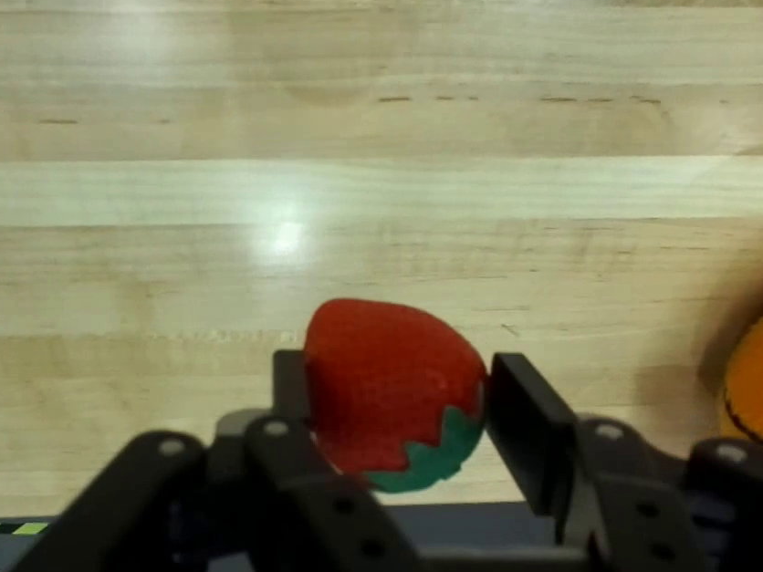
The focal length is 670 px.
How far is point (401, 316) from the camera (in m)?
0.160
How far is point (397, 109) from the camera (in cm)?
24.2
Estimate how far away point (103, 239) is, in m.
0.267
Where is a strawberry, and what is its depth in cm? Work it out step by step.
Pixel: (396, 373)
Opposite edges: (384, 489), (400, 305)
Span in the image = √((400 - 384)² + (489 - 305)²) = 185 px
Real span ≈ 4.4 cm
Distance from the camera = focal length × real span / span in the image = 670 × 4.4 / 185 = 15.9 cm
